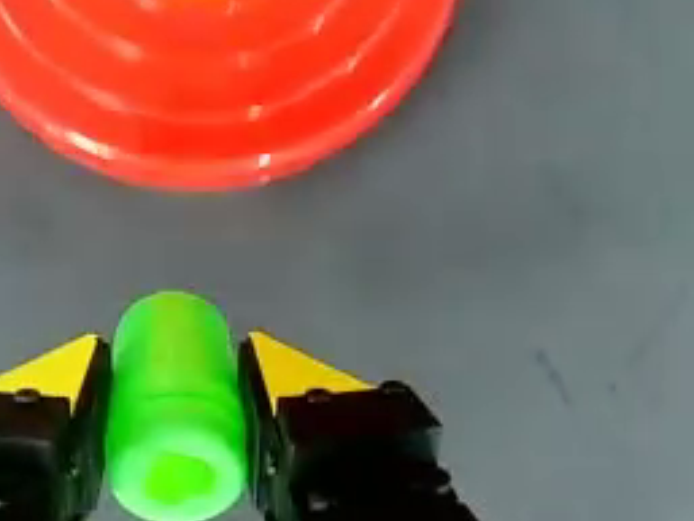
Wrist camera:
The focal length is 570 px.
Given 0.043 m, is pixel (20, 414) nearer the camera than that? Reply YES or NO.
NO.

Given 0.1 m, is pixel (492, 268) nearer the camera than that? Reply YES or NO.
NO.

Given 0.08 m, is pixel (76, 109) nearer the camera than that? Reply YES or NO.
NO.

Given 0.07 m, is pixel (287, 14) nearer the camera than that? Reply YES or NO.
NO.

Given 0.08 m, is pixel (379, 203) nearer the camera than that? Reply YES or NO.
NO.

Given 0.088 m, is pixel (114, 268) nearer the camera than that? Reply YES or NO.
NO.

